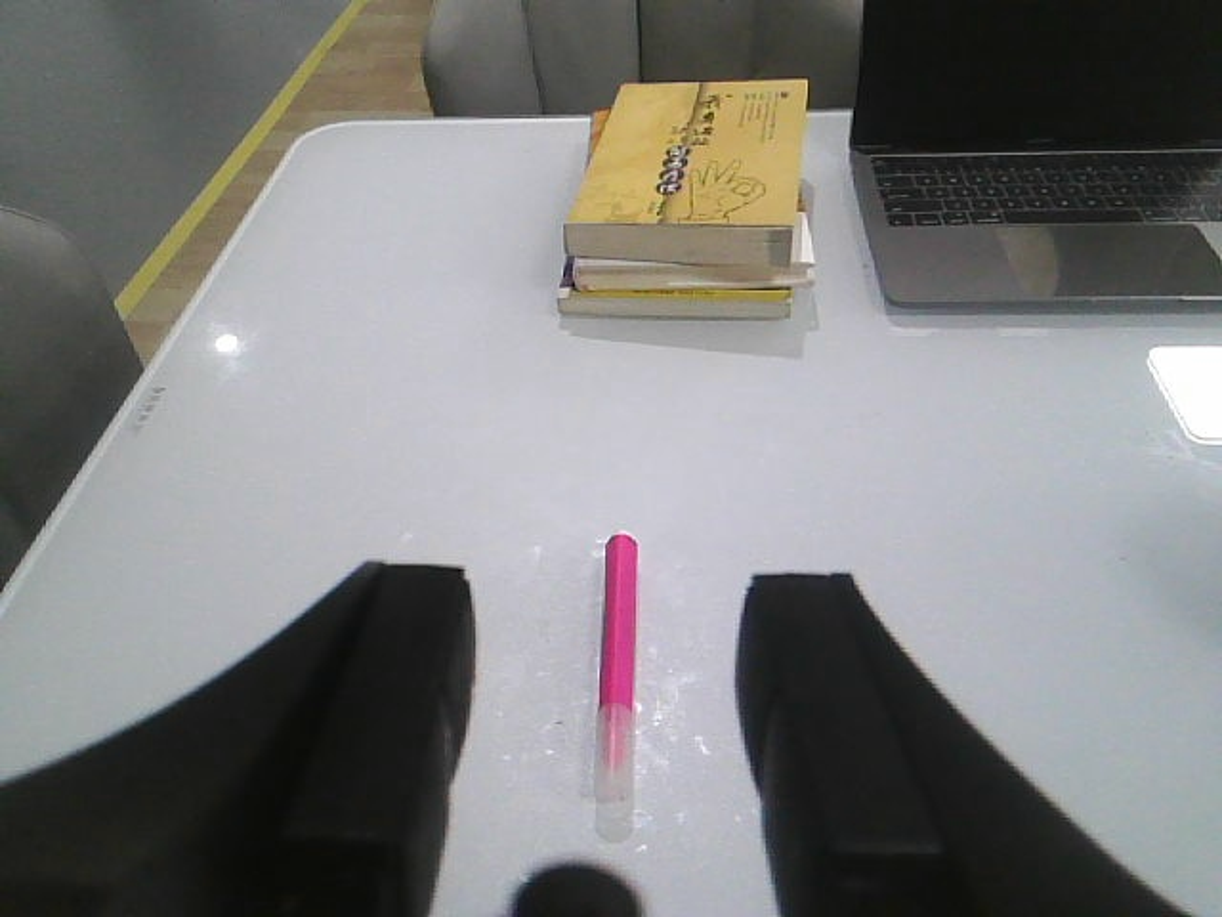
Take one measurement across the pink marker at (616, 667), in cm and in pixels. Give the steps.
True span ≈ 12.6 cm
Endpoints: (613, 801), (620, 534)
Span in the image = √((620 − 613)² + (801 − 534)²) = 267 px
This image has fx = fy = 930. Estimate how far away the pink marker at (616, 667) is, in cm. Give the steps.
Distance from the camera = focal length × true span ÷ span in the image = 930 × 12.6 ÷ 267 = 43.9 cm
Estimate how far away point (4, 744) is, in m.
0.414
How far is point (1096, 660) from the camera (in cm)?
42.0
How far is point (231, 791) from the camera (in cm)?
6.9
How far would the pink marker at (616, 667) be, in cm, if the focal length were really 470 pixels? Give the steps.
Distance from the camera = focal length × true span ÷ span in the image = 470 × 12.6 ÷ 267 = 22.2 cm
